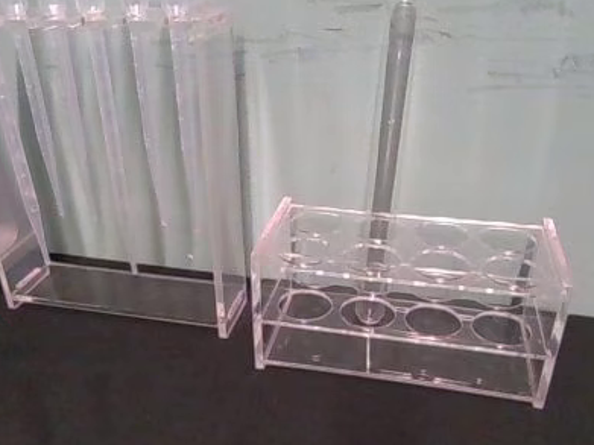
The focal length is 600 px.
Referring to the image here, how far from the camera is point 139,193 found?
41.8 cm

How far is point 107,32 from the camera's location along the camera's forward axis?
36.8cm

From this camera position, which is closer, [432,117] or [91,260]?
[432,117]

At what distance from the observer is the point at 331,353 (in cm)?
34.4

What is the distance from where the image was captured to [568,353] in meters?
0.35

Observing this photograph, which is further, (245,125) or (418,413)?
(245,125)

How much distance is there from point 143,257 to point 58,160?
3.59 inches

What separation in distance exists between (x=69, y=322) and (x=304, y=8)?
0.24 meters

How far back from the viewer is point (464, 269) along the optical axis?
376mm

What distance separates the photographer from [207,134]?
0.35 meters

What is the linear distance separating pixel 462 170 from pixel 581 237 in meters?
0.08

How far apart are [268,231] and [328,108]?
84mm

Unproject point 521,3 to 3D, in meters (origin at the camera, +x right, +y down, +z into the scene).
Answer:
(0.114, -0.111, 0.317)

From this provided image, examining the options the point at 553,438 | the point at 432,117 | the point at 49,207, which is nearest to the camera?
the point at 553,438

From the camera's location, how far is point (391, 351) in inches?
13.58

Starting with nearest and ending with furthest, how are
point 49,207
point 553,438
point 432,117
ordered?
point 553,438
point 432,117
point 49,207

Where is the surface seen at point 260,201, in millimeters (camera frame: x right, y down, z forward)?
(-25, -14, 402)

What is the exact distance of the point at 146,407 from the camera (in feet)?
1.00

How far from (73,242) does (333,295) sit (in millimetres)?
208

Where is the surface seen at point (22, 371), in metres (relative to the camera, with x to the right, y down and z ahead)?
(-0.159, 0.086, 0.333)

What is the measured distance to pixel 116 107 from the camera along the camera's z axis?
391 millimetres

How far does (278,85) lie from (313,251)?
0.10 metres
